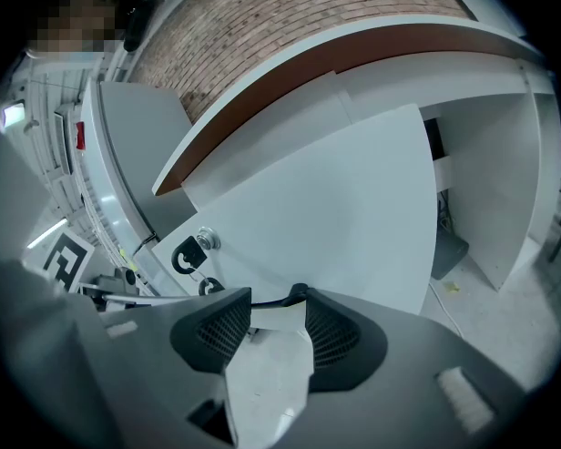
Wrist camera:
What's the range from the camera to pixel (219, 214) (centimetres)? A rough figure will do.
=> 11 cm
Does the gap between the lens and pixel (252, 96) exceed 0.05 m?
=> yes
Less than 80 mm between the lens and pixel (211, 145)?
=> no
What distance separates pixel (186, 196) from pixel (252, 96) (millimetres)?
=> 554 mm
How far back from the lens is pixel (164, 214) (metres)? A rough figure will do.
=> 0.42 m
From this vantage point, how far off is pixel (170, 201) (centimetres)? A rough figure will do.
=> 45 cm
